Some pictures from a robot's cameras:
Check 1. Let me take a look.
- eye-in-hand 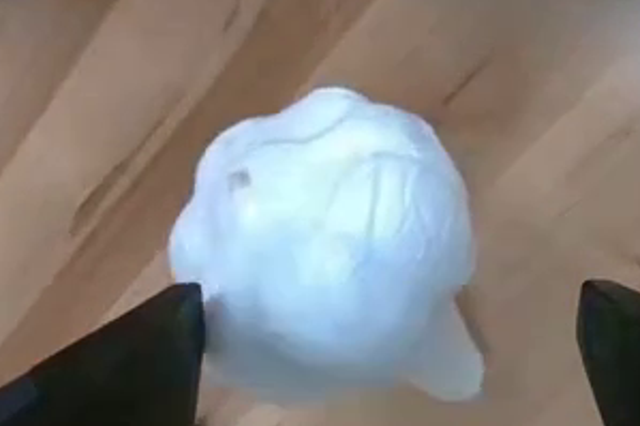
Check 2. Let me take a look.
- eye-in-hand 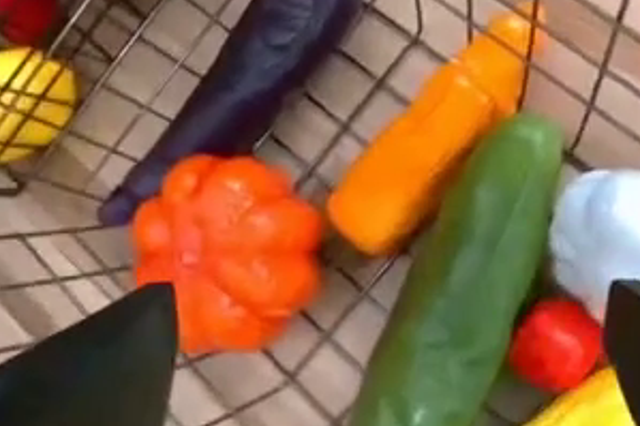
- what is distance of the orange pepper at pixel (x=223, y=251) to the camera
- Approx. 263 mm
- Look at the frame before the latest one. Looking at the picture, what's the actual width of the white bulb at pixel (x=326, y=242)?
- Approx. 53 mm
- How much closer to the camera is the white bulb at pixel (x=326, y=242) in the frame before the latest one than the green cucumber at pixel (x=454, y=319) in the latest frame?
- 146 mm
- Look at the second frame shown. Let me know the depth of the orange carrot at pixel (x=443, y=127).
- Approx. 274 mm
